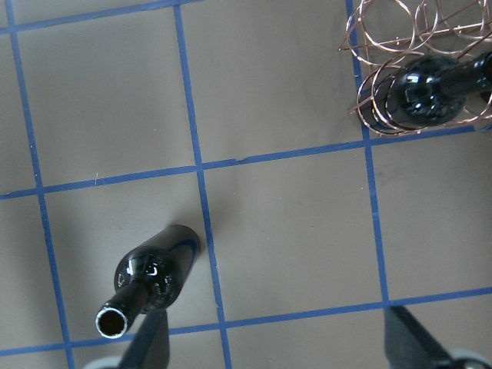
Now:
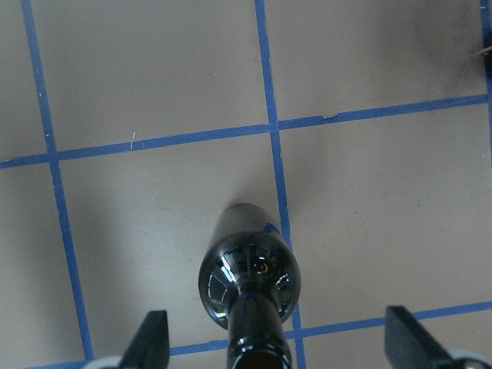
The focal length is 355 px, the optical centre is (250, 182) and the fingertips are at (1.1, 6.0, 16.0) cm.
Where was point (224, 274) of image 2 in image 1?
[128, 272]
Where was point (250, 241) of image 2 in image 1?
[152, 253]
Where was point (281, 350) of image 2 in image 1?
[126, 313]
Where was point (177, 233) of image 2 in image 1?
[129, 245]
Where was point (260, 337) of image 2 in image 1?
[117, 304]
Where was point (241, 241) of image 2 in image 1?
[145, 252]
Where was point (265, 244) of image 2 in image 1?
[161, 256]
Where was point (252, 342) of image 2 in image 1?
[111, 305]
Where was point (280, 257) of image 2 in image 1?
[168, 264]
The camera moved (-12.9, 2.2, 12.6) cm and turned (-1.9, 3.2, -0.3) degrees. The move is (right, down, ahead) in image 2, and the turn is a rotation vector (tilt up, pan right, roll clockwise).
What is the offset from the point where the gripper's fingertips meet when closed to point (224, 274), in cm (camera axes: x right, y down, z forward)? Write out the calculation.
Same point in image 1: (128, 272)
Lens distortion: small
With the camera's turn undone = (128, 272) rotated by (1.9, -3.2, 0.3) degrees = (106, 261)
Disparity in x = 106 − 224 = -118 px
Pixels from centre = 106 − 250 = -144 px
Depth = (focal length × move right − pixels from centre × move ahead) ÷ disparity = (355 × (-12.9) − (-144) × 12.6) ÷ (-118) = (-4579.5 − (-1814.4)) ÷ (-118) = -2765.1 ÷ (-118) = 23.4 cm
Right of the camera = (x − centre x) × depth ÷ focal length = (224 − 250) × 23.4 ÷ 355 = -1.7 cm
Down from the camera = (y − centre y) × depth ÷ focal length = (274 − 182) × 23.4 ÷ 355 = 6.1 cm
Offset = (right, down, depth) − fingertips = (-1.7, 6.1, 23.4) − (1.1, 6.0, 16.0) = (-2.8, 0.1, 7.4) cm
Between the fingers? no
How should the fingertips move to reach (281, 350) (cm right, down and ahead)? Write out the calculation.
Same point in image 1: (126, 313)
Lens distortion: small
With the camera's turn undone = (126, 313) rotated by (1.9, -3.2, 0.3) degrees = (104, 302)
Disparity in x = 104 − 281 = -177 px
Pixels from centre = 104 − 250 = -146 px
Depth = (focal length × move right − pixels from centre × move ahead) ÷ disparity = (355 × (-12.9) − (-146) × 12.6) ÷ (-177) = (-4579.5 − (-1839.6)) ÷ (-177) = -2739.9 ÷ (-177) = 15.5 cm
Right of the camera = (x − centre x) × depth ÷ focal length = (281 − 250) × 15.5 ÷ 355 = 1.4 cm
Down from the camera = (y − centre y) × depth ÷ focal length = (350 − 182) × 15.5 ÷ 355 = 7.3 cm
Offset = (right, down, depth) − fingertips = (1.4, 7.3, 15.5) − (1.1, 6.0, 16.0) = (0.3, 1.3, -0.5) cm
Between the fingers? maybe
